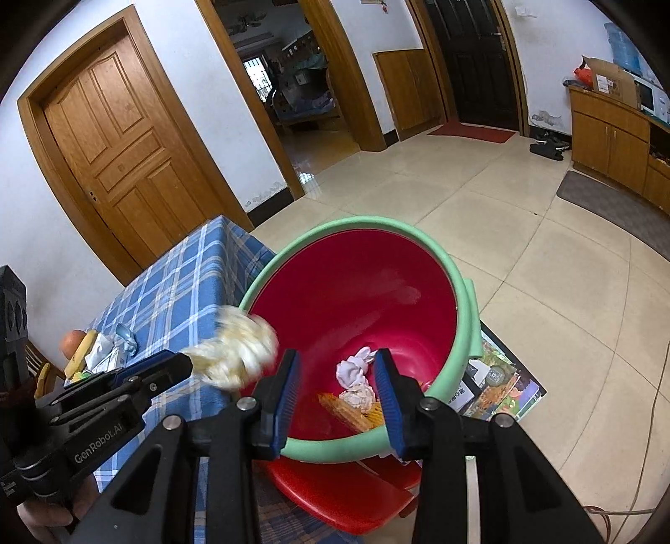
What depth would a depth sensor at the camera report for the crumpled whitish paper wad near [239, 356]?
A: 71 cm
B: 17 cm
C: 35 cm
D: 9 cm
B
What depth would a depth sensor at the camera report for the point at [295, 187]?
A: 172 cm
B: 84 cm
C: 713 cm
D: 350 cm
A
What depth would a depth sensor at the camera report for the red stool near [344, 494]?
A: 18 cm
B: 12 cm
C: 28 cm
A
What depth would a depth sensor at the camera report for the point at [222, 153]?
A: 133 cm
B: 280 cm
A
